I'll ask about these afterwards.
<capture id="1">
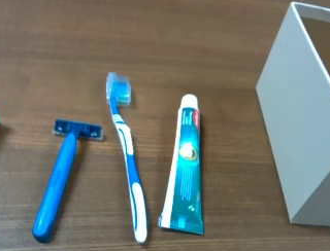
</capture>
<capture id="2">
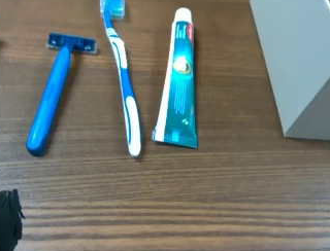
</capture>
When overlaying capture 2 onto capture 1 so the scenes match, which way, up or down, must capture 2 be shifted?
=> down
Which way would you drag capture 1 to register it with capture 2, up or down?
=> up
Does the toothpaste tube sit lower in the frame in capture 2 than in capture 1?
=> no
